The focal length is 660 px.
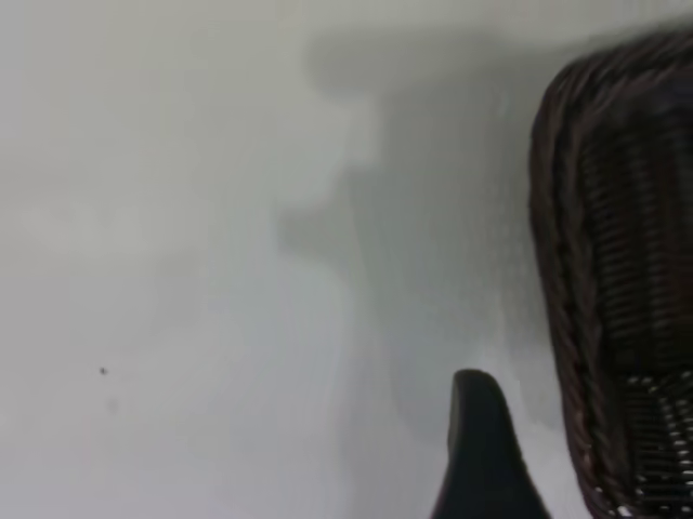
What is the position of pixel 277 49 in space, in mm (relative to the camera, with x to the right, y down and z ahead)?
(-39, -111, 338)

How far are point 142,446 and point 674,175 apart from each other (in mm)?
324

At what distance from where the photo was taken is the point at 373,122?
34.3 cm

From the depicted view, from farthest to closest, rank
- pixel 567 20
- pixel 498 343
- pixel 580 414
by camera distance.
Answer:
pixel 498 343, pixel 567 20, pixel 580 414

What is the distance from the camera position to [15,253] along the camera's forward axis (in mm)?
374

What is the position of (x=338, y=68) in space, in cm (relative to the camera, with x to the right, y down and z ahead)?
(-0.8, -10.1, 33.8)

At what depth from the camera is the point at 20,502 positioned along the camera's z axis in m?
0.407

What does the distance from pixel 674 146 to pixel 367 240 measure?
15.7cm

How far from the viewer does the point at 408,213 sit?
35.2 cm

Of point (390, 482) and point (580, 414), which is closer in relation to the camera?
point (580, 414)

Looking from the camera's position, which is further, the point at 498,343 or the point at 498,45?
the point at 498,343

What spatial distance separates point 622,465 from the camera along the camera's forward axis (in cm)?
28.0

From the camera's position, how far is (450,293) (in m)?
0.359

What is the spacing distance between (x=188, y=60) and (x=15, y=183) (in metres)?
0.119

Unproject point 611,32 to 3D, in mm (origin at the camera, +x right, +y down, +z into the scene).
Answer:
(125, -114, 325)

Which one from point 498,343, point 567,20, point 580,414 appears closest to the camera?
point 580,414

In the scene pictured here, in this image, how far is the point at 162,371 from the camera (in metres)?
0.382

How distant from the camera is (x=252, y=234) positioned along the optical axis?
0.361 m

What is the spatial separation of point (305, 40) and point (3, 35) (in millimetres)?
158

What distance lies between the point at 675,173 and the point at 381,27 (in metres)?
0.161

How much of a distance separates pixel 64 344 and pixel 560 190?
0.942ft

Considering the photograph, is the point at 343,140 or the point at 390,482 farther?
the point at 390,482

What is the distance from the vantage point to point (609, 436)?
26.9cm
